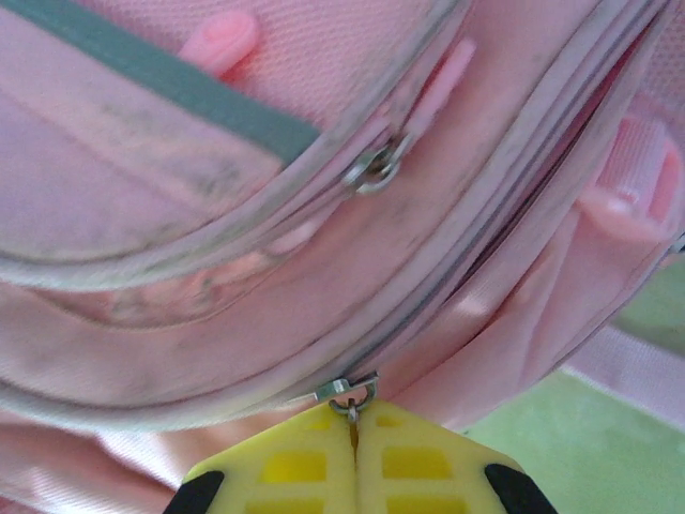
The distance between the lens and the spot at pixel (345,301) is 9 centimetres.
The distance between the lens and the spot at pixel (520,324) is 10 centimetres.
The distance between the lens and the spot at pixel (95,452) is 12 centimetres.
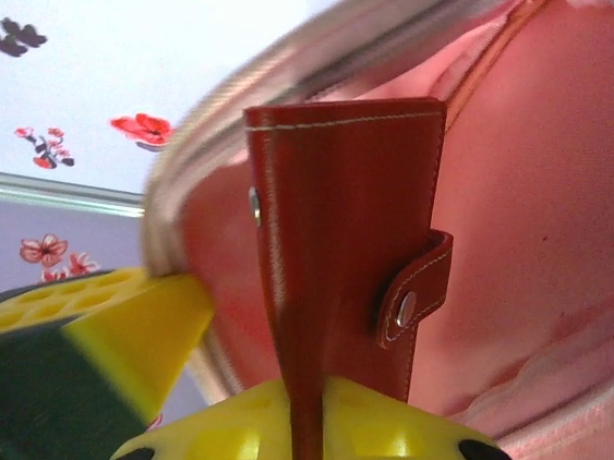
The distance between the lens and the spot at pixel (155,384) is 11 centimetres.
The distance between the lens and the spot at pixel (321,365) is 8 centimetres.
The distance between the lens and the spot at pixel (80,458) is 11 centimetres.
